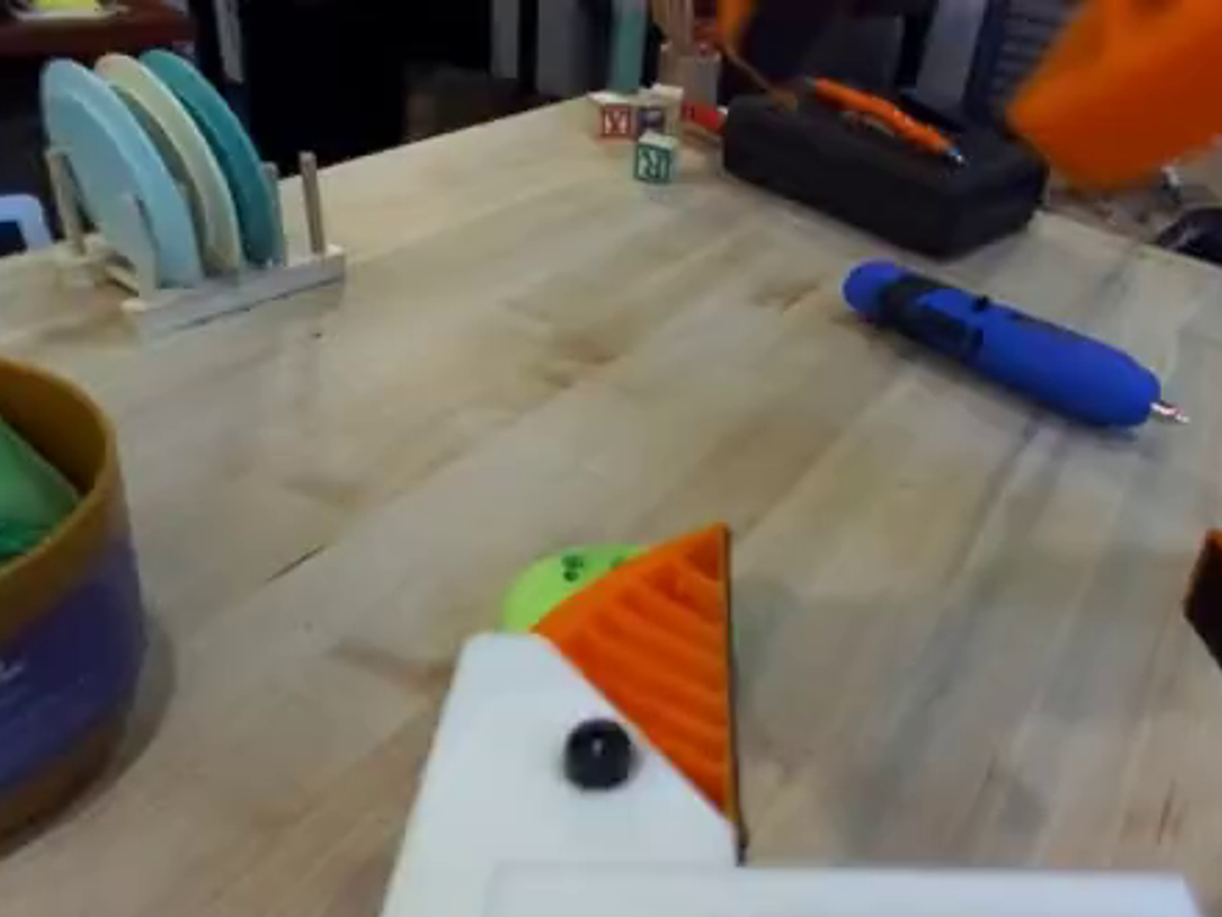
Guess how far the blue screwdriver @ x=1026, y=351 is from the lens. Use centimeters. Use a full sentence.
The blue screwdriver @ x=1026, y=351 is at a depth of 60.0 centimeters.
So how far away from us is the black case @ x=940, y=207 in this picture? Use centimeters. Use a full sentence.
Looking through the camera, the black case @ x=940, y=207 is about 78.2 centimeters away.
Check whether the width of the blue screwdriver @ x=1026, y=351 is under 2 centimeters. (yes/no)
no
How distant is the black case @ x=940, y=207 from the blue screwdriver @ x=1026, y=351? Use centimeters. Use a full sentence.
The straight-line distance between the blue screwdriver @ x=1026, y=351 and the black case @ x=940, y=207 is 23.0 centimeters.
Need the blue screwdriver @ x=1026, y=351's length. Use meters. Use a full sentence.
Measured end to end, the blue screwdriver @ x=1026, y=351 is approximately 0.229 meters.
